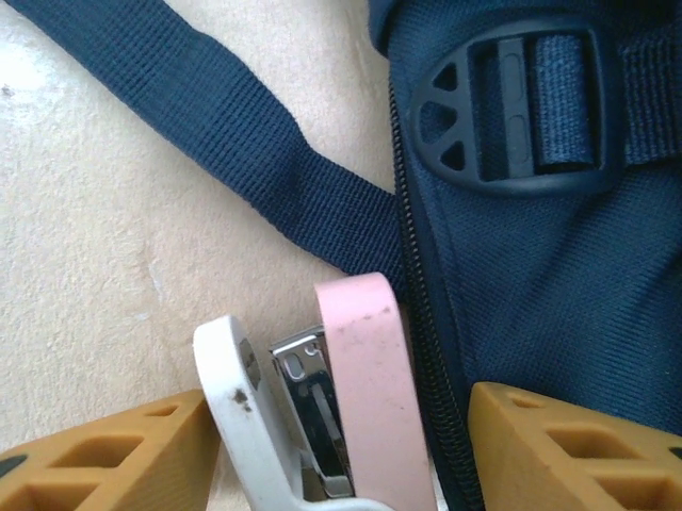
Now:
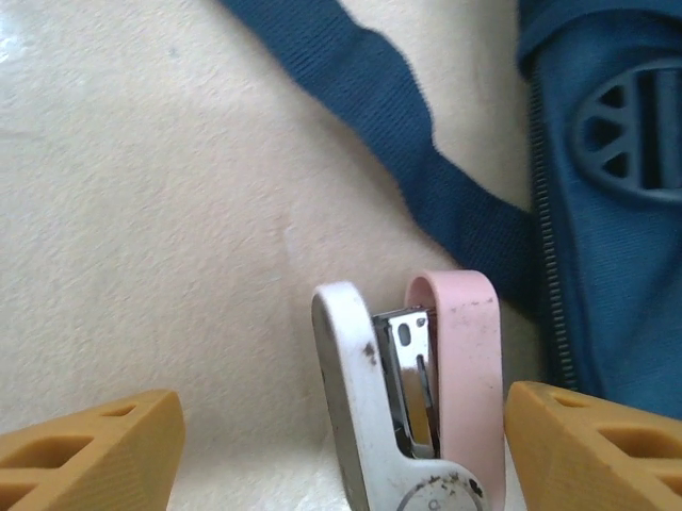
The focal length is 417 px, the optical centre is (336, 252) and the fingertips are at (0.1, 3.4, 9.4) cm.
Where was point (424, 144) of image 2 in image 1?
[291, 146]
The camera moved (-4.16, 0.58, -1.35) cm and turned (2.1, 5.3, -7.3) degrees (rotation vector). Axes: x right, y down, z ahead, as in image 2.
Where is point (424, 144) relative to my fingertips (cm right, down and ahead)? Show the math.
In image 1: (291, 146)
Lens distortion: small
Without the rotation = (291, 146) rotated by (-2.1, -5.3, 7.3) degrees = (265, 154)
Shift in x = 265 - 424 = -159 px
Pixels from centre = 265 - 336 = -71 px
Depth = (focal length × move right - pixels from centre × move ahead) / shift = (417 × (-4.16) - (-71) × (-1.35)) / (-159) = (-1734.72 - 95.85) / (-159) = -1830.57 / (-159) = 11.5 cm
Right of the camera = (x - centre x) × depth / focal length = (424 - 336) × 11.5 / 417 = 2.4 cm
Down from the camera = (y - centre y) × depth / focal length = (144 - 252) × 11.5 / 417 = -3.0 cm
From the fingertips = (right, down, depth) - fingertips = (2.4, -3.0, 11.5) - (0.1, 3.4, 9.4) = (2.3, -6.4, 2.1) cm
Between the fingers? no
